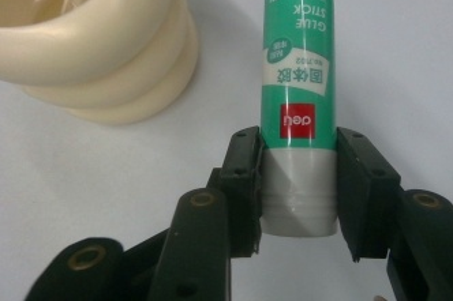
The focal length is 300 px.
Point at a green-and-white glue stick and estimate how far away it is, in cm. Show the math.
Pixel: (298, 123)
Endpoints: (262, 105), (333, 105)
Span in pixels = 333 - 262 = 71 px
True span ≈ 2.3 cm
Depth = focal length × true span / span in pixels = 300 × 2.3 / 71 = 9.7 cm
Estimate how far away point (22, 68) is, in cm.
11.2
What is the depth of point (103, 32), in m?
0.112
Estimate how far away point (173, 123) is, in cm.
19.9
